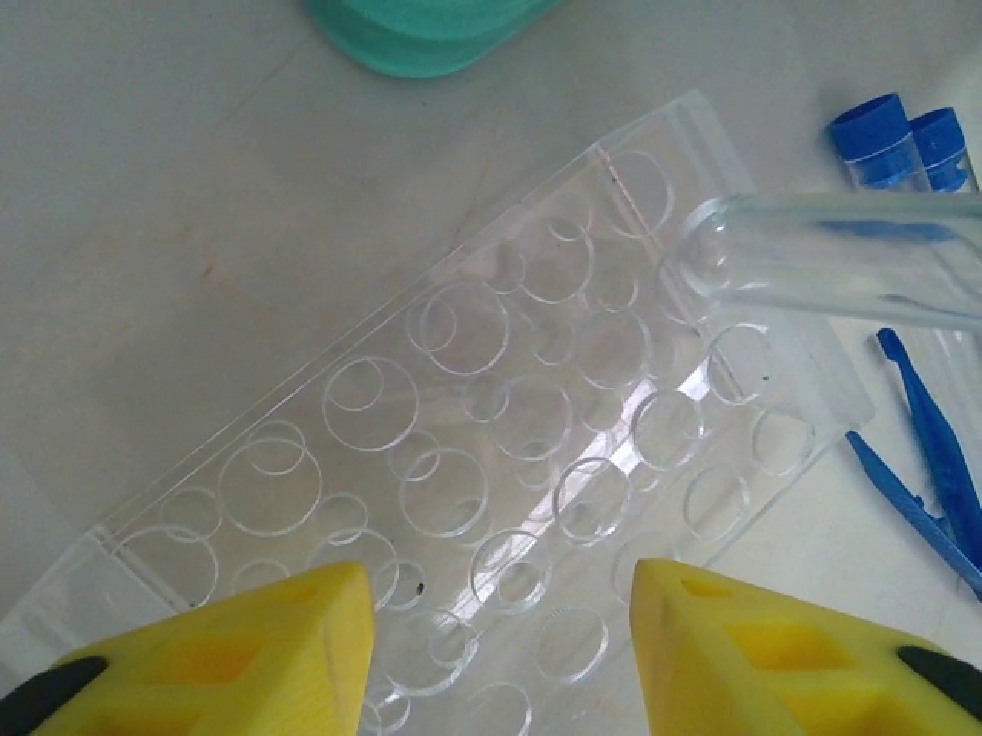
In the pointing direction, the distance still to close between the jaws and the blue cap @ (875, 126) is 9 cm.
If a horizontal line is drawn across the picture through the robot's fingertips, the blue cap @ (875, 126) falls above it.
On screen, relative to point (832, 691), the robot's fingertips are higher.
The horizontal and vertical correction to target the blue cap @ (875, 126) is 9 cm to the right and 6 cm up.
